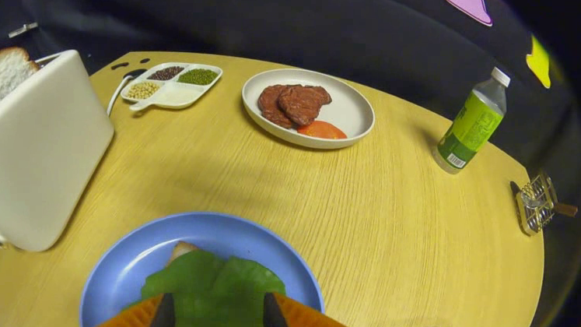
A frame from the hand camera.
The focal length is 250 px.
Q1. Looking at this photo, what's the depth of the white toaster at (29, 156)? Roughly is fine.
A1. 0.14 m

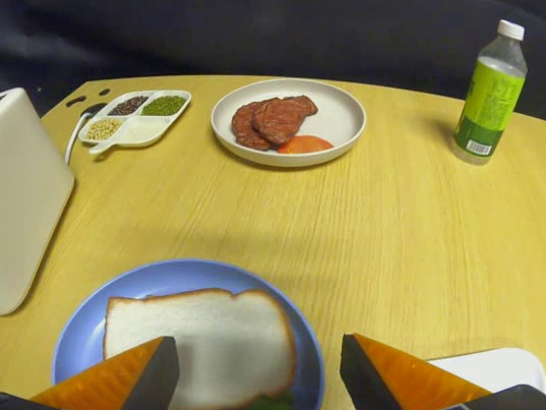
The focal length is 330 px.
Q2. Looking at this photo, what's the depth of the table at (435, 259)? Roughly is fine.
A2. 0.28 m

